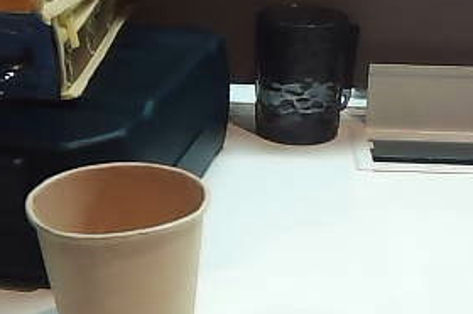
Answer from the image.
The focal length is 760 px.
Query: Looking at the picture, what's the actual width of the small dark cup at (306, 44)? Roughly is fine.
Result: approximately 8 cm
Query: Can you tell how far the plain beige cup at (110, 267) is from the camera? Roughly is fine.
Result: approximately 30 cm
Query: Compute the depth of the small dark cup at (306, 44) in camera coordinates. Roughly is fine.
Result: approximately 61 cm
